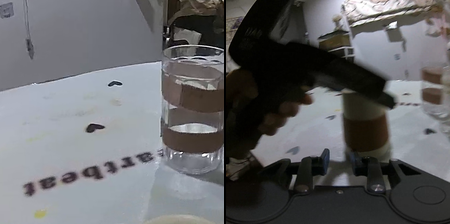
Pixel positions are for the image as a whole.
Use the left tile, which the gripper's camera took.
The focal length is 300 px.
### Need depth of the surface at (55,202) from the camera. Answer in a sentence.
The surface at (55,202) sits about 0.308 metres away.

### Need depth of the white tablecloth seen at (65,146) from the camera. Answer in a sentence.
The white tablecloth seen at (65,146) sits about 0.407 metres away.

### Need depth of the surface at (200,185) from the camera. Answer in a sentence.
The surface at (200,185) sits about 0.308 metres away.

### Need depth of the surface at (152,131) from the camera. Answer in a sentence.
The surface at (152,131) sits about 0.419 metres away.

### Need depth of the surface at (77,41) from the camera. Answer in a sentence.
The surface at (77,41) sits about 1.245 metres away.

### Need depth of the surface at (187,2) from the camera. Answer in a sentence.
The surface at (187,2) sits about 1.253 metres away.

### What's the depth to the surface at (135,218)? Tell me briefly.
Looks like 0.275 metres.

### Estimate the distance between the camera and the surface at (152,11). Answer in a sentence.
The surface at (152,11) sits about 1.270 metres away.

